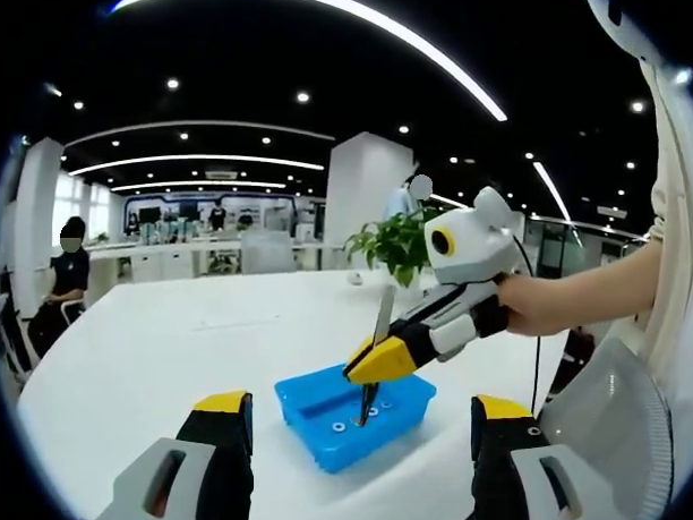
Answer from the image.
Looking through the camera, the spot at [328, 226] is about 406.6 centimetres away.
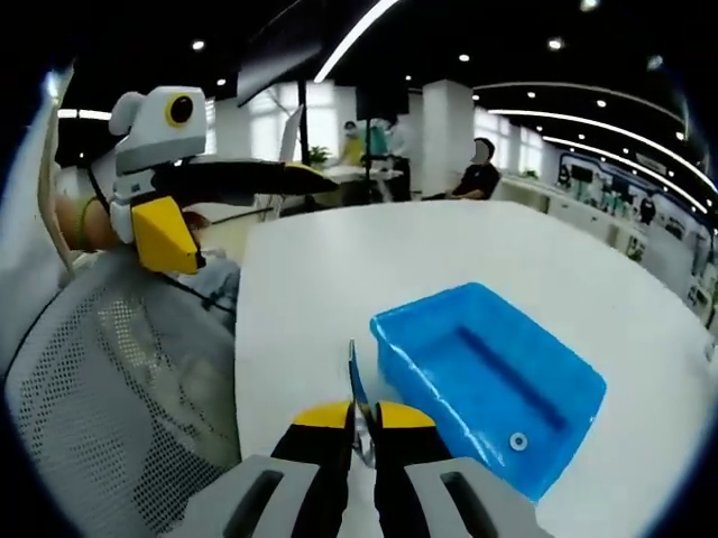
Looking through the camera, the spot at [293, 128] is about 69.5 centimetres away.
